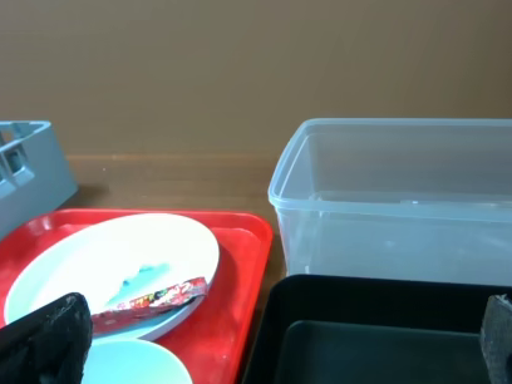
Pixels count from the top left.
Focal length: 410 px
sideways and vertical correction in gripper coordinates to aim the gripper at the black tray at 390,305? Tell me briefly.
Go 8.0 centimetres right and 15.9 centimetres down.

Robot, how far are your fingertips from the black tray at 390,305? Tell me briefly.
Estimated at 24.7 centimetres.

